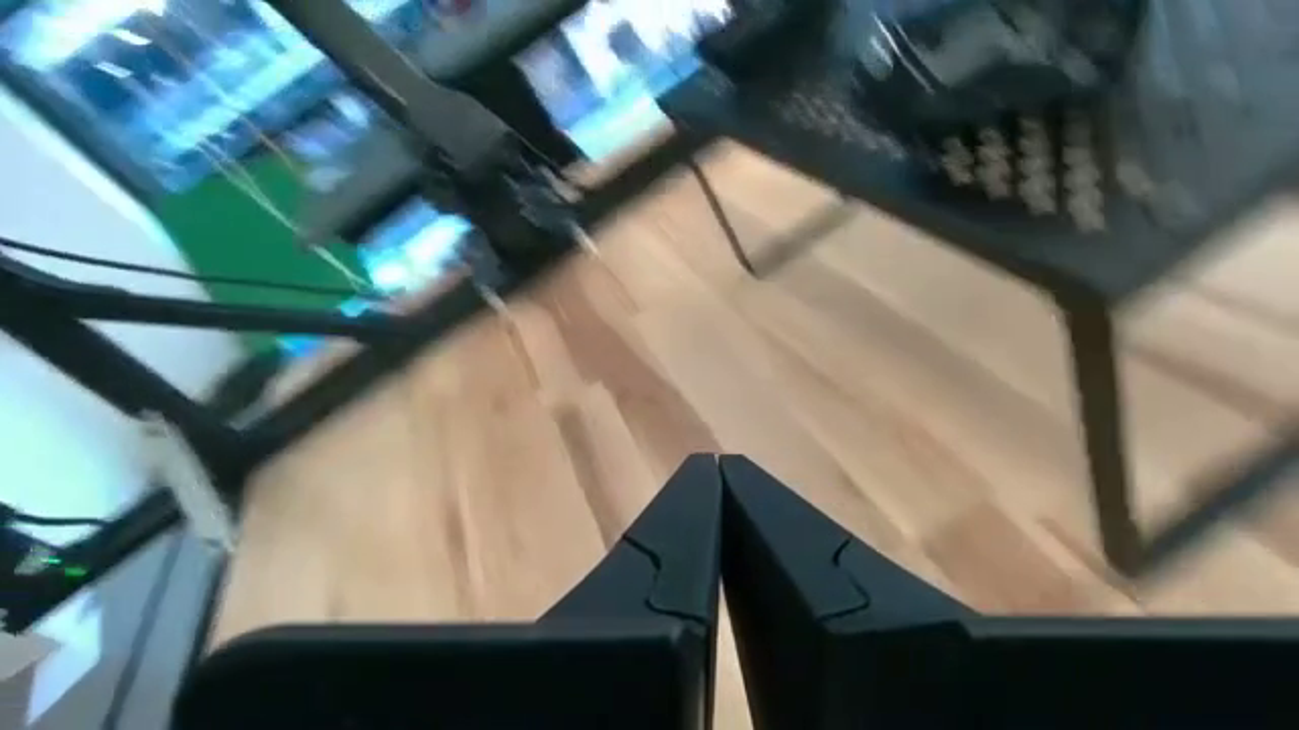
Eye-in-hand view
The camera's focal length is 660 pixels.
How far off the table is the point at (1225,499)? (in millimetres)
Its height is 0 mm.
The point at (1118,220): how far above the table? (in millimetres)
It's 154 mm up.
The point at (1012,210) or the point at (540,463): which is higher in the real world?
The point at (1012,210) is higher.
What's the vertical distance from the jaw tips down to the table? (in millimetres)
I'd estimate 198 mm.
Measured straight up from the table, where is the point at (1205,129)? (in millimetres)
It's 154 mm up.
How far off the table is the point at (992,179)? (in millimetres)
Its height is 153 mm.
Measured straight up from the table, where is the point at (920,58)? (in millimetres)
It's 173 mm up.
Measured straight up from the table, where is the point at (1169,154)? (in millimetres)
It's 154 mm up.
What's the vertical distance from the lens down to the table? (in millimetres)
It's 280 mm up.
